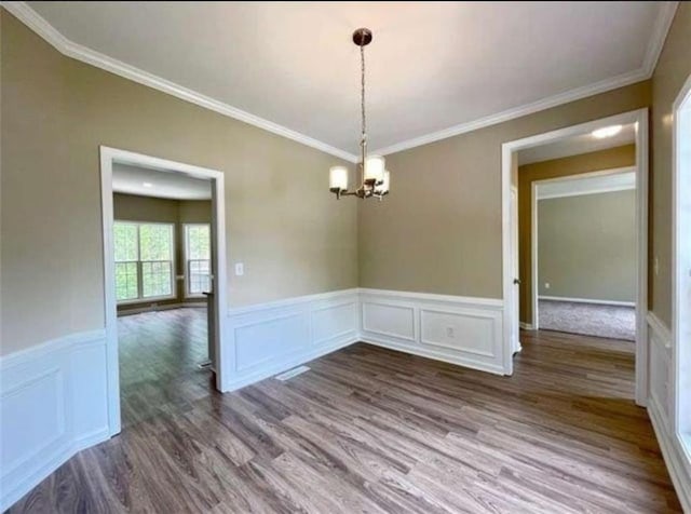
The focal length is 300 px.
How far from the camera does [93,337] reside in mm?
2125

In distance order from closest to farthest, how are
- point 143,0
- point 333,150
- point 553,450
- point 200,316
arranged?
point 143,0 < point 553,450 < point 333,150 < point 200,316

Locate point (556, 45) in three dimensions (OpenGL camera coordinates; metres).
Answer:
(1.41, 1.41, -2.00)

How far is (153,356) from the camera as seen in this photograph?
3.91m

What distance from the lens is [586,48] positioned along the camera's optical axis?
2.03 meters

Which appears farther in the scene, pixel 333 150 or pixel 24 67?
pixel 333 150

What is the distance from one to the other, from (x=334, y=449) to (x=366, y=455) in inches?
8.8

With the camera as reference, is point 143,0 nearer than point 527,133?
Yes

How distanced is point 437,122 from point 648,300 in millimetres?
2463

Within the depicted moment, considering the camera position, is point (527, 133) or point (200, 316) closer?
point (527, 133)

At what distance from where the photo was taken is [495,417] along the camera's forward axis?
240 cm

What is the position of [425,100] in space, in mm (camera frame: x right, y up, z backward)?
(745, 1444, -2771)

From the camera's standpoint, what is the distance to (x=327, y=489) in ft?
5.56

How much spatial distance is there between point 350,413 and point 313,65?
9.00 feet

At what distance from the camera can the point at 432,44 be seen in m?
1.98

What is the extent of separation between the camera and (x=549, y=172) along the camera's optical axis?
4.66m

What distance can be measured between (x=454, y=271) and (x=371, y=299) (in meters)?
1.29

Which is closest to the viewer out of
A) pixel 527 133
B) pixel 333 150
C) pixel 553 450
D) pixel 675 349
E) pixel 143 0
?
pixel 143 0

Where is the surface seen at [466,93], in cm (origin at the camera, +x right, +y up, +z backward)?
(107, 144, -264)

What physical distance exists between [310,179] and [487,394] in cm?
303

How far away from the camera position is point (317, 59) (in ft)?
6.99

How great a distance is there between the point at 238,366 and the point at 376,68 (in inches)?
115

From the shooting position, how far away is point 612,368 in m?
3.27
